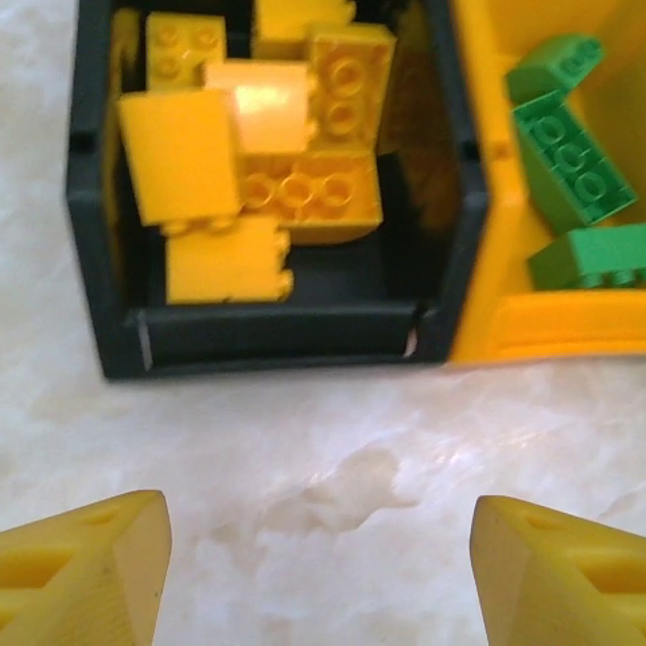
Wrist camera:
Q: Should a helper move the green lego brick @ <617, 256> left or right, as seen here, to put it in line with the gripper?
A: left
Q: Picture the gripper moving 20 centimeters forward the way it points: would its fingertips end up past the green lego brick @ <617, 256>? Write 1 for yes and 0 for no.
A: 1
